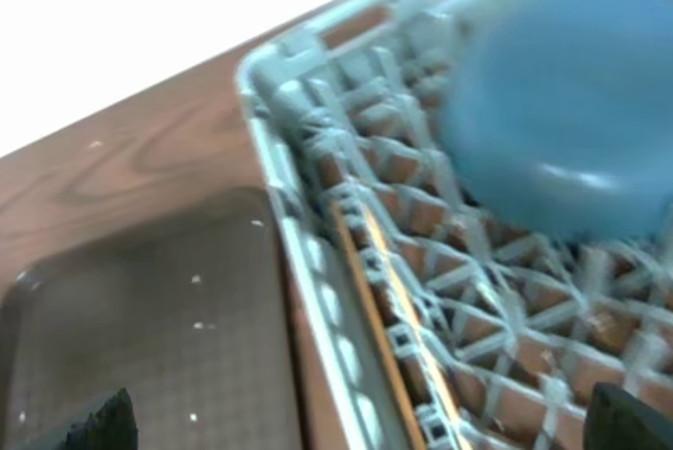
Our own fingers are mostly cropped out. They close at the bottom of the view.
After going 0.6 m forward, am I still short of the dark brown serving tray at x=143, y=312?
1: Yes
2: No
Answer: 2
How much lateral travel brings the tool tip in line with the dark brown serving tray?
1: right 0.198 m
2: left 0.198 m
Answer: 2
